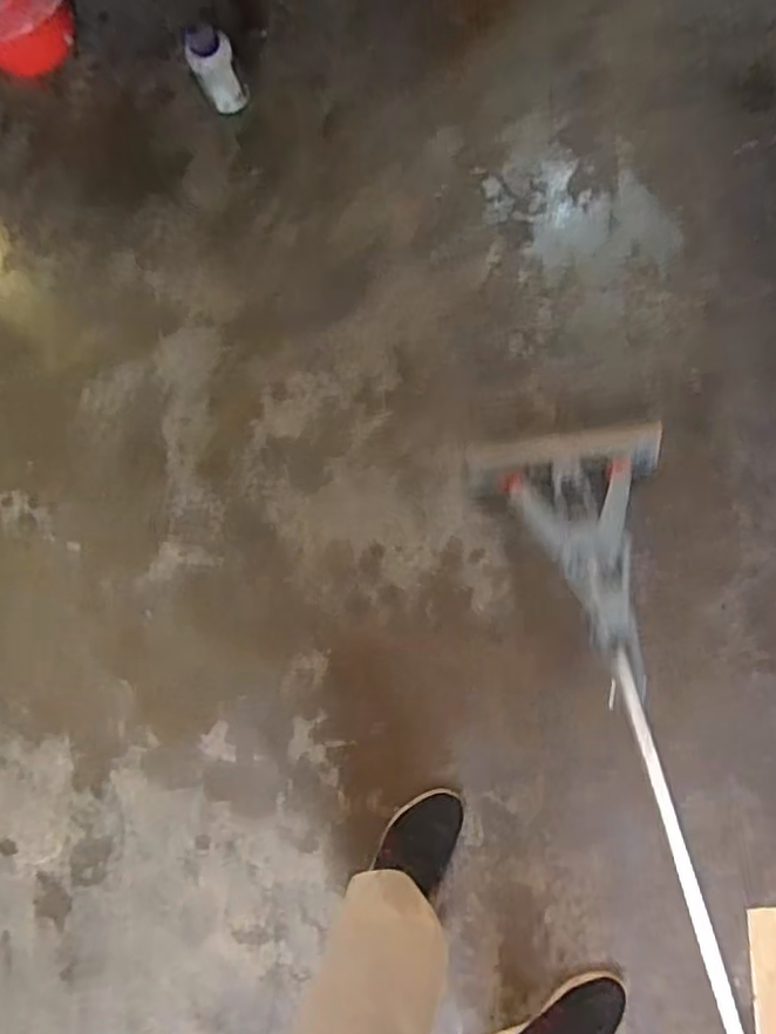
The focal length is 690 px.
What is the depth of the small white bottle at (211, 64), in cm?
104.2
